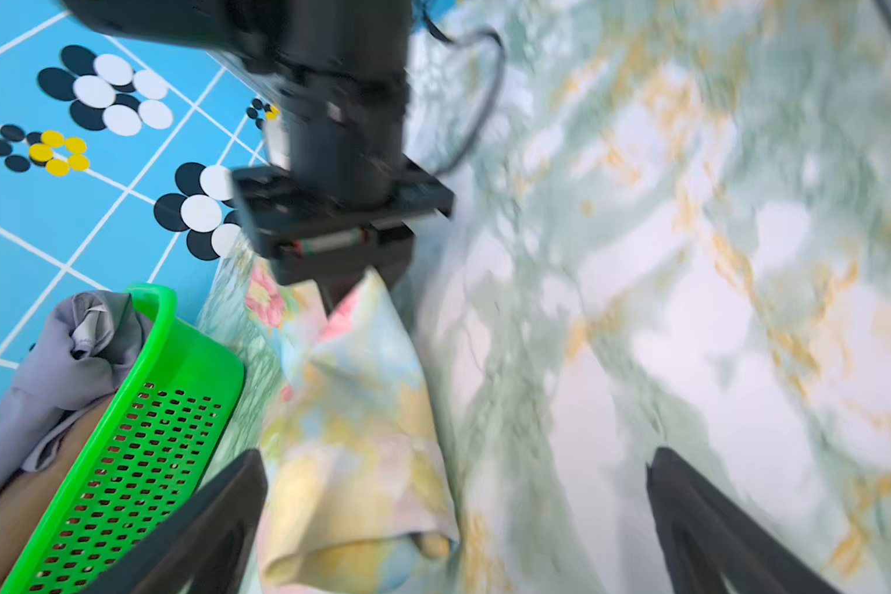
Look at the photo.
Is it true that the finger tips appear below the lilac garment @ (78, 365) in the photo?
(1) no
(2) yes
2
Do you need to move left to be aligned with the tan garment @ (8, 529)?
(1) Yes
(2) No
1
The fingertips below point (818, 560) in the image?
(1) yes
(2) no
2
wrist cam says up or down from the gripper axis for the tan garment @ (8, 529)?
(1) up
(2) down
2
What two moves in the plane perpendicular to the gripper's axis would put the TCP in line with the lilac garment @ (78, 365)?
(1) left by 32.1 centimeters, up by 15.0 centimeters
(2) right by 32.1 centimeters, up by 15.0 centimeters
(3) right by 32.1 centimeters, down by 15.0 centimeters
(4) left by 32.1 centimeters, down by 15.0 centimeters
4
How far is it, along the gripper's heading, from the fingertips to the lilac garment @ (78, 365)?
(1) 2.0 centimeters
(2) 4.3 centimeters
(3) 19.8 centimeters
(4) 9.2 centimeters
3
